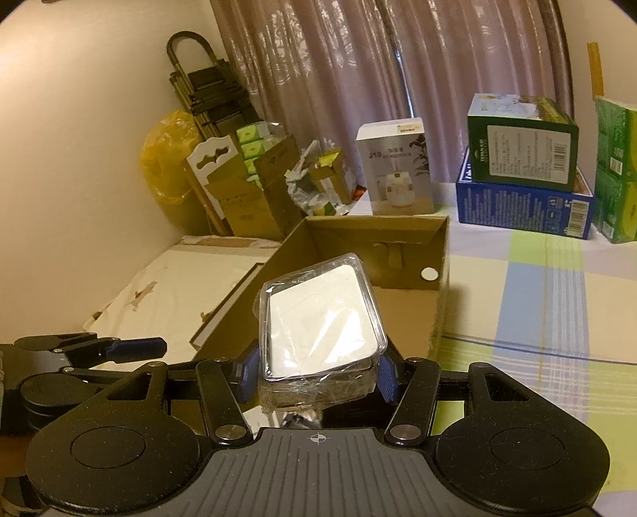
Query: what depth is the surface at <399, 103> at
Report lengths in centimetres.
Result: 129.2 centimetres.
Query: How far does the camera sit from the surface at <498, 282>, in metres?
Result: 0.400 metres.
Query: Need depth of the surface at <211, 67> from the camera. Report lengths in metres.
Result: 1.477 metres.
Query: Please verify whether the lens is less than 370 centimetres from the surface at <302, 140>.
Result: Yes.
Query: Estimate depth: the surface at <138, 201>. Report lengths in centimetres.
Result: 134.5 centimetres.
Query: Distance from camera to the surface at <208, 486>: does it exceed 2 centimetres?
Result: Yes.
